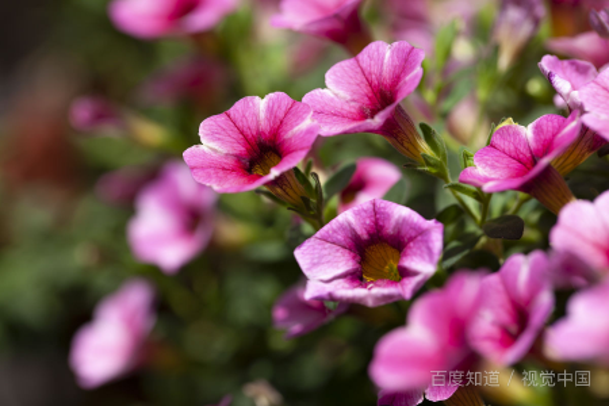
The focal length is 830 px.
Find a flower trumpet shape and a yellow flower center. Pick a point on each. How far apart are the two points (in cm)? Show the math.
Flower trumpet shape: pixel (371, 255), depth ~ 16.2 cm
Yellow flower center: pixel (380, 263), depth ~ 16.3 cm
Offset in the image plane ~ 0.3 cm
Depth offset = 16.3 - 16.2 = 0.1 cm
Total distance = sqrt(offset in the image plane**2 + depth offset**2) = sqrt(0.3**2 + 0.1**2) = 0.3 cm
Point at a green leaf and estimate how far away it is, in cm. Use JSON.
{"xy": [505, 228], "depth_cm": 16.5}
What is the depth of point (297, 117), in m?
0.158
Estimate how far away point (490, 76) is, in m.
0.200
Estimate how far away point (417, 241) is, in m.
0.153
